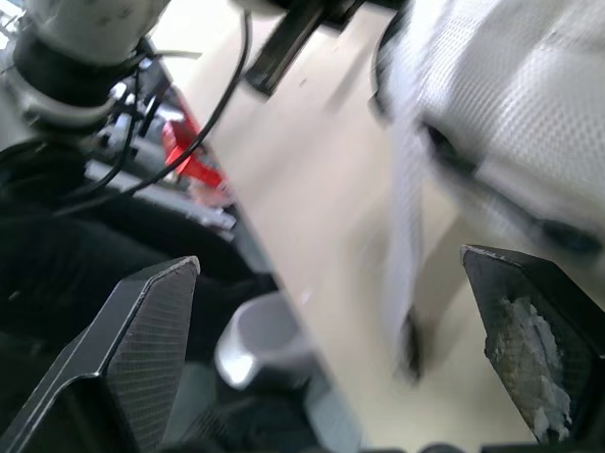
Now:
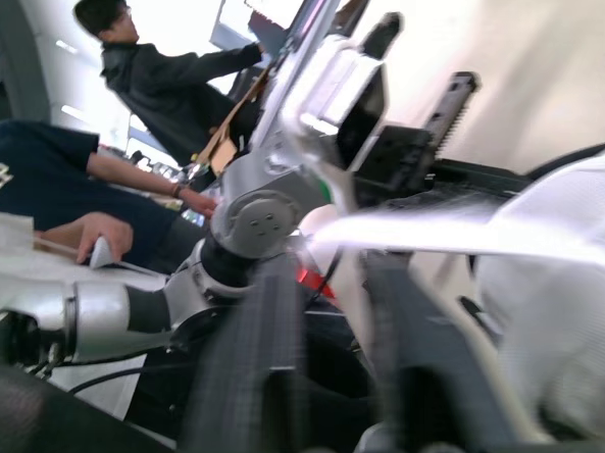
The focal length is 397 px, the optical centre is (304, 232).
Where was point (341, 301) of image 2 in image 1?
[222, 160]
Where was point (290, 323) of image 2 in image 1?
on the gripper
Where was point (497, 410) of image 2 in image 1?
on the gripper
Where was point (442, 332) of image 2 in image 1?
on the gripper
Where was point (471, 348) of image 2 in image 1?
on the gripper
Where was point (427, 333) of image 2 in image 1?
on the gripper
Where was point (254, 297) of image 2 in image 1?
on the gripper
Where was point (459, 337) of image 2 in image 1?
on the gripper
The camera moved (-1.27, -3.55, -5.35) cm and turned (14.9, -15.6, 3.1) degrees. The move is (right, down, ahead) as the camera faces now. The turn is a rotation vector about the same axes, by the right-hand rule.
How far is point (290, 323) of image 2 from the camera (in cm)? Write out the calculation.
Match in image 1: it moves with the camera, so can't triangulate
Depth by eye: about 7.3 cm
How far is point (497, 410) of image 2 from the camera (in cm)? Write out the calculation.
Match in image 1: it moves with the camera, so can't triangulate
Depth by eye: about 6.3 cm
